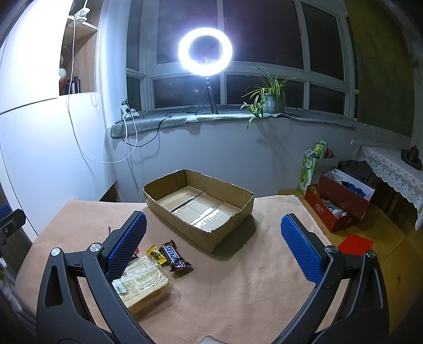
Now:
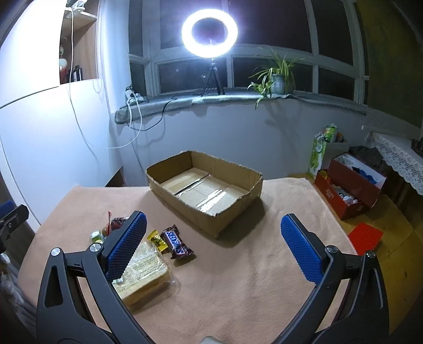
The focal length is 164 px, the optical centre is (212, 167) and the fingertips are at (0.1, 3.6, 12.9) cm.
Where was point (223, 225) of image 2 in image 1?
[217, 241]
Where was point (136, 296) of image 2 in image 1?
[139, 306]
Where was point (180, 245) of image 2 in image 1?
[178, 258]
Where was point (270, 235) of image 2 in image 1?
[261, 249]
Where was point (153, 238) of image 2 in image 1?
[153, 252]
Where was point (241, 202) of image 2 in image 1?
[234, 219]
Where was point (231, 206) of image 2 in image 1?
[225, 223]
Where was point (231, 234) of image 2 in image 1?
[225, 249]
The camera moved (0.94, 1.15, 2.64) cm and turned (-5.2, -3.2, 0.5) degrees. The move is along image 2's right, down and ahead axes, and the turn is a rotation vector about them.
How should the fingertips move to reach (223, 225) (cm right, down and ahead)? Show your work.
In image 1: (217, 241)
Lens distortion: small
Corrected for the turn = (217, 241) rotated by (5.2, 3.2, -0.5) degrees = (226, 224)
Shift in x = 226 - 223 = 3 px, too small to triangulate
Depth ≈ 27.5 cm
Right of the camera ≈ 1.8 cm
Down from the camera ≈ 10.3 cm
From the fingertips = (right, down, depth) - fingertips = (1.8, 10.3, 27.5) - (0.1, 3.6, 12.9) = (1.7, 6.7, 14.6) cm
Between the fingers? no
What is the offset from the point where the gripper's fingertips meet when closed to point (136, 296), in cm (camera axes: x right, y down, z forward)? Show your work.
In image 1: (139, 306)
Lens distortion: noticeable, but triangulation still works here
Corrected for the turn = (139, 306) rotated by (5.2, 3.2, -0.5) degrees = (155, 280)
Shift in x = 155 - 136 = 19 px
Pixels from centre = 155 - 212 = -57 px
Depth = (focal length * move right - pixels from centre * move ahead) / shift = (164 * 0.94 - (-57) * 2.64) / 19 = (154.16 - (-150.48)) / 19 = 304.64 / 19 = 16.0 cm
Right of the camera ≈ -10.9 cm
Down from the camera ≈ 18.7 cm
From the fingertips = (right, down, depth) - fingertips = (-10.9, 18.7, 16.0) - (0.1, 3.6, 12.9) = (-11.0, 15.1, 3.1) cm
Between the fingers? no
